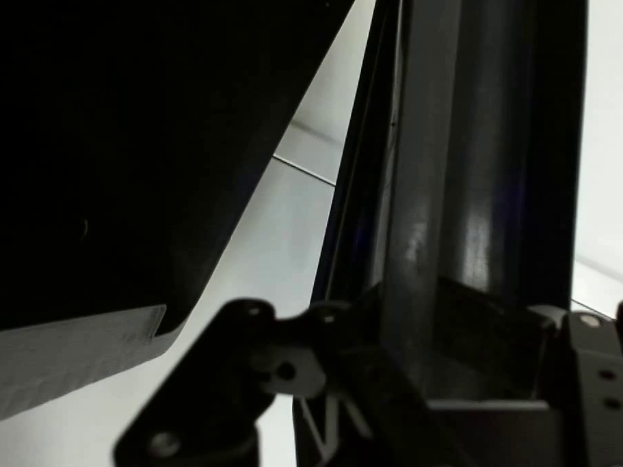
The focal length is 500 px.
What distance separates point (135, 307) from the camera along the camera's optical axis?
1.451 feet

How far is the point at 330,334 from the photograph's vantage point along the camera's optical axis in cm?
11.6

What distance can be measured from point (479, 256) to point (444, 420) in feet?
0.361

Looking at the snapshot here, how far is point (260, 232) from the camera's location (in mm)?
716

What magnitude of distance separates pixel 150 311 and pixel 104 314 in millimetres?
91

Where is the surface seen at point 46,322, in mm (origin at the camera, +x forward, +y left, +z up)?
(318, 167, -56)

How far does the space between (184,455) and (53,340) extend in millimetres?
286

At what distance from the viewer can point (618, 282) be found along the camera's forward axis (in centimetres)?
66.1

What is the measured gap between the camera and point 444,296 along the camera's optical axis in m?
0.144

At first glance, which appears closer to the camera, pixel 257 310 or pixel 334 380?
pixel 334 380

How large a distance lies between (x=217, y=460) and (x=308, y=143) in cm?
66.1

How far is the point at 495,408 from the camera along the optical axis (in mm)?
95

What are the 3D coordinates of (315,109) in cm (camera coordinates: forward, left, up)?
(73.6, -0.6, 18.3)

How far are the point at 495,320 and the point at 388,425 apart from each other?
7.0 centimetres

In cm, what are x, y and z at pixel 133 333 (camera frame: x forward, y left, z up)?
(45.4, 16.0, -9.0)

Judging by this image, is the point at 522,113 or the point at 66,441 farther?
the point at 66,441

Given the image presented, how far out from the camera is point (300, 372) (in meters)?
0.118

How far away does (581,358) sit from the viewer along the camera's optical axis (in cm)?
10.0

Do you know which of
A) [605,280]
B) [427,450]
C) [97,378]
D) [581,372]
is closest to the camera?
[427,450]

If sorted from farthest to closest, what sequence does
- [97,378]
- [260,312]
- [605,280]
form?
1. [605,280]
2. [97,378]
3. [260,312]

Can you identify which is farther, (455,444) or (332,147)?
(332,147)

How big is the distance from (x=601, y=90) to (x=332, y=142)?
1.163 feet

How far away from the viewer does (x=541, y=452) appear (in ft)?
0.276
